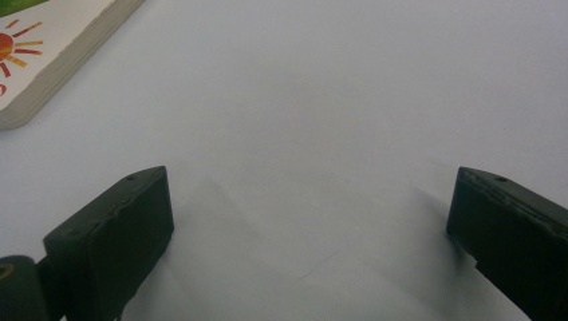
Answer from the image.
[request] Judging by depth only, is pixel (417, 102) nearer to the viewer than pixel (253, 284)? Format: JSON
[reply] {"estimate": false}
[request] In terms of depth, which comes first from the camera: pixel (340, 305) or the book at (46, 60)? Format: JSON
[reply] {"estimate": "pixel (340, 305)"}
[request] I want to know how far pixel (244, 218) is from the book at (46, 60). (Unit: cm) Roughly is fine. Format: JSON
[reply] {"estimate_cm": 10}
